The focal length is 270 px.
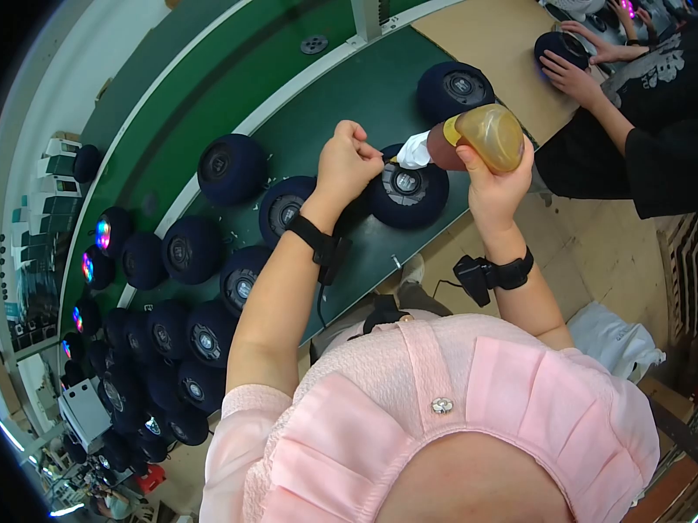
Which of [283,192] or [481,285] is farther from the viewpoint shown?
[283,192]

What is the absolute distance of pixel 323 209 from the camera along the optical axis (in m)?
0.305

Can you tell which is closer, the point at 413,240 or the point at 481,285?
the point at 481,285

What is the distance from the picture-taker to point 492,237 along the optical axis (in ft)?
0.889

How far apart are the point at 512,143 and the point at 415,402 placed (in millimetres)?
239

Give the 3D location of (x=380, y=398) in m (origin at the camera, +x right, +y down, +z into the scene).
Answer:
(0.020, 0.098, 0.172)

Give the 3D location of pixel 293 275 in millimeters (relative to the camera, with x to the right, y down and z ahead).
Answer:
(-61, 15, 292)

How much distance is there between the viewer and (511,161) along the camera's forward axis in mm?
201

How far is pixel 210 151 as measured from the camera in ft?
1.335

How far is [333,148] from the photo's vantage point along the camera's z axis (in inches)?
12.19

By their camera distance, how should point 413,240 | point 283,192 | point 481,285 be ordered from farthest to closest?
point 413,240 → point 283,192 → point 481,285

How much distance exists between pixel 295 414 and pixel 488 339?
0.159 m

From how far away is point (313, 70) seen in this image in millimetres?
450

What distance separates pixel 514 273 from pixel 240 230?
18.98 inches

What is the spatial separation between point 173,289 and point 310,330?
366 millimetres

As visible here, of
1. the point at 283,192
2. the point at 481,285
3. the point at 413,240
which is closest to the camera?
the point at 481,285

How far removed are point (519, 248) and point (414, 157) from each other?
0.167m

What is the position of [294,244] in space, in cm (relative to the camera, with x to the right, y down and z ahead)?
(-6.2, -1.9, 29.9)

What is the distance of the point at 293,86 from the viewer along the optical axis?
0.457 meters

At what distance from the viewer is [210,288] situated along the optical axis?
522 millimetres

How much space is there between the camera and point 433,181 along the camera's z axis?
1.249ft

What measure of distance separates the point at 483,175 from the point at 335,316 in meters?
0.356
